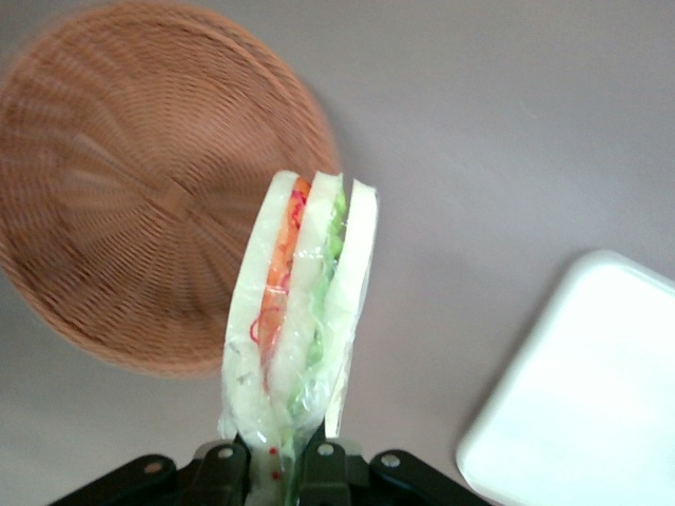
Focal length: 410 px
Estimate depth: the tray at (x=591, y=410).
I'd estimate 399 millimeters.
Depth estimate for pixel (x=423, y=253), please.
Estimated at 376 millimeters.
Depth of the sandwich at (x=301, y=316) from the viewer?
Depth: 133 millimeters.
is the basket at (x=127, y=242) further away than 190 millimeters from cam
yes
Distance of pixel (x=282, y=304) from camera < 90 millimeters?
no
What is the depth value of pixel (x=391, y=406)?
Depth: 408 millimeters.
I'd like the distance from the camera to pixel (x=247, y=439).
123 millimeters from the camera.
